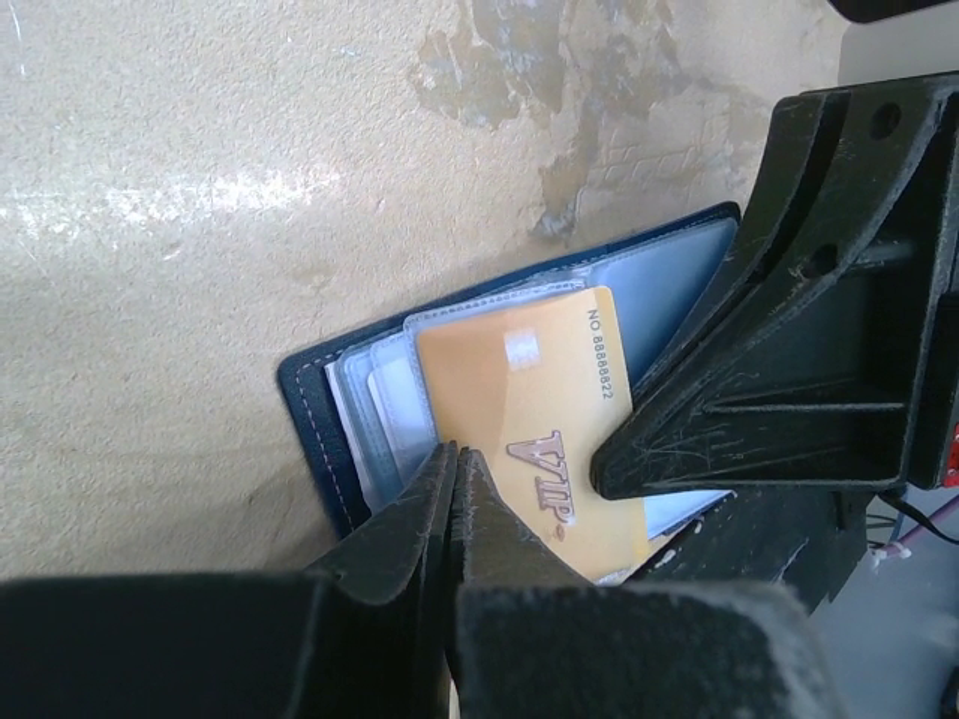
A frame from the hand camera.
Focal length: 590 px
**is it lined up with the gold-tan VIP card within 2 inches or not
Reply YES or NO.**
YES

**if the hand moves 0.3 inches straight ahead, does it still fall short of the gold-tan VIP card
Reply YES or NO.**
YES

